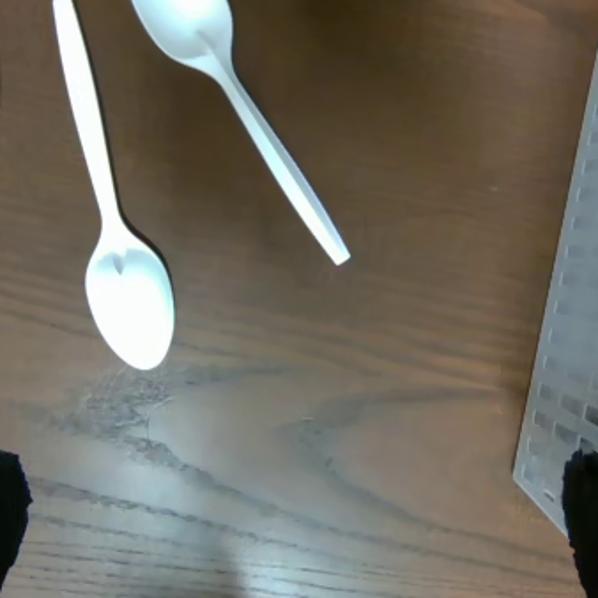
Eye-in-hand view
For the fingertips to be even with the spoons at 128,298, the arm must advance 0.160 metres.
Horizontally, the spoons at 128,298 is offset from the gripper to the left.
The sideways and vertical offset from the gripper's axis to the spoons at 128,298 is 0.073 metres left and 0.050 metres down.
